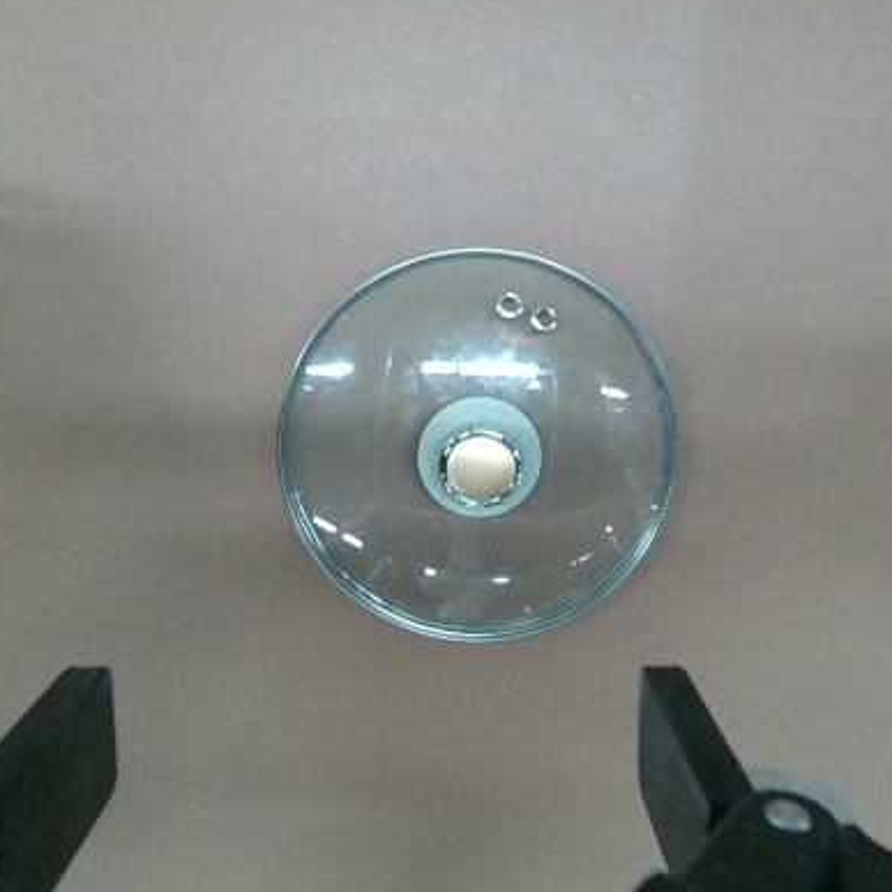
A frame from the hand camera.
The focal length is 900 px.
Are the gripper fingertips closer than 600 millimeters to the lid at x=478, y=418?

yep

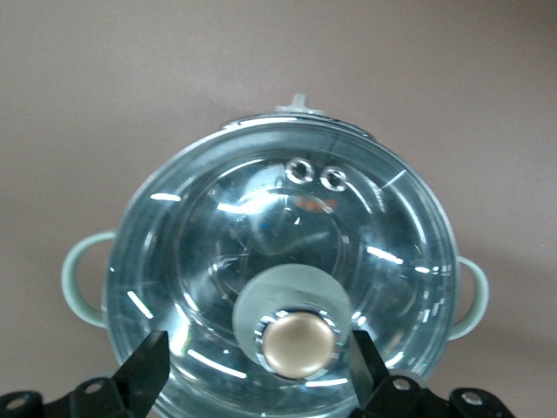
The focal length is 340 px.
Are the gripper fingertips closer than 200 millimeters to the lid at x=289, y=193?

yep

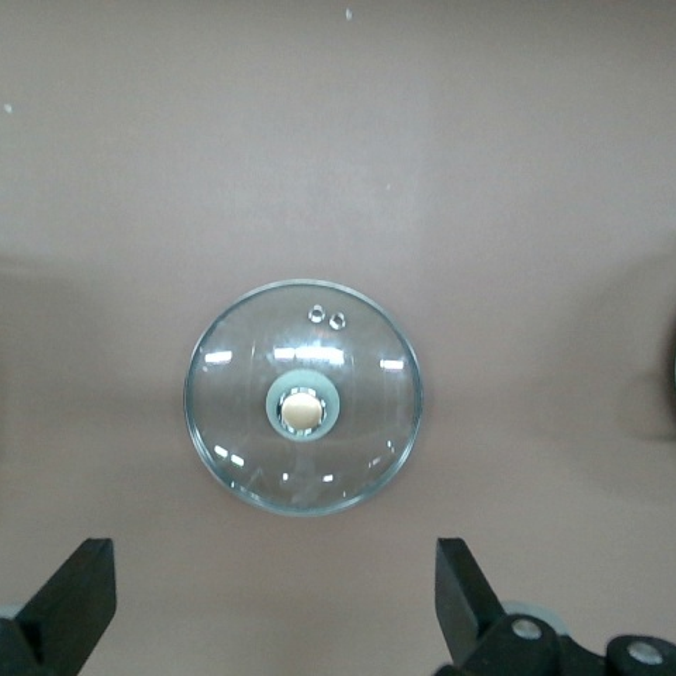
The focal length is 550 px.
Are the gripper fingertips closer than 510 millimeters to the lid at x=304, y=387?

yep

